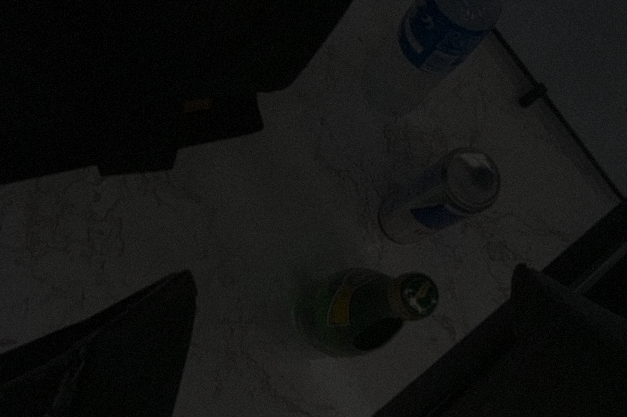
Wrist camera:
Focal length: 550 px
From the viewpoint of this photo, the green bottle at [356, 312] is 36.9 centimetres away.
